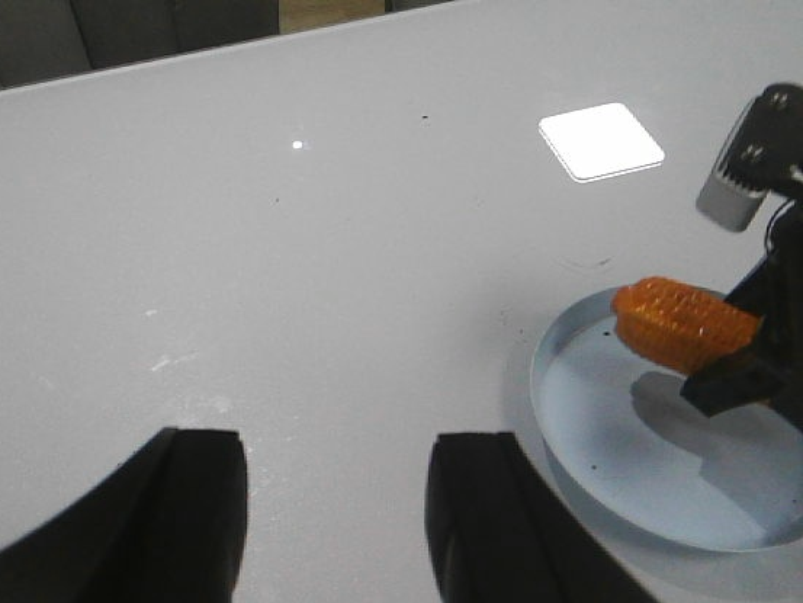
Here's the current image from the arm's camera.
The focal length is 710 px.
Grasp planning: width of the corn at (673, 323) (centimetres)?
Around 4.3 cm, I'd say.
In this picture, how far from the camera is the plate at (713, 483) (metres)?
Approximately 0.412 m.
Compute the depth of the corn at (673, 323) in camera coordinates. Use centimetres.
Close to 36.7 cm.
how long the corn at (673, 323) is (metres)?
I'd put the corn at (673, 323) at 0.067 m.
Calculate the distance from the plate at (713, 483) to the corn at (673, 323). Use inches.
Around 4.4 in.
